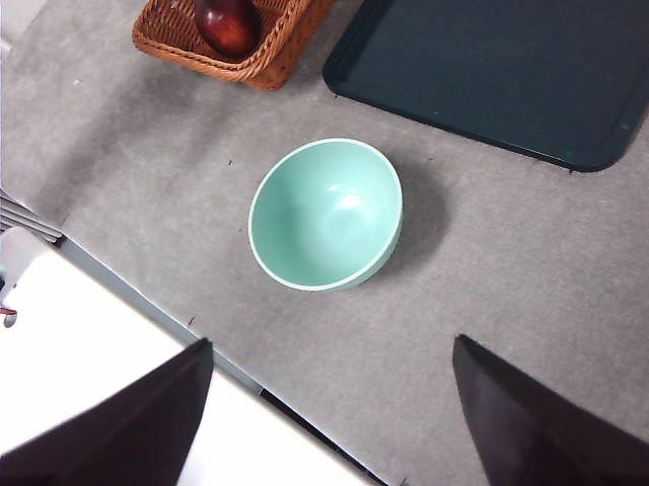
Operator: distance from camera to the surface at <66, 365>?
a) 5 inches b) 17 inches c) 2 inches d) 9 inches
Robot: b
Operator: How long would a straight line from the surface at <66, 365> to the bowl at pixel <325, 215> be?
a) 6 inches b) 3 inches c) 11 inches
Robot: c
Operator: At what distance from the camera does the bowl at pixel <325, 215> appear?
a) 15 inches b) 28 inches c) 9 inches d) 51 inches
Robot: a
Operator: How far into the scene is the surface at <210, 330>, counting from the camera?
a) 25 inches b) 16 inches
Robot: b
Operator: Report the depth value at the surface at <285, 460>.
a) 27 inches b) 120 inches c) 57 inches d) 13 inches
Robot: d
Operator: From the camera, how far is the surface at <376, 404>?
a) 13 inches b) 26 inches
Robot: a
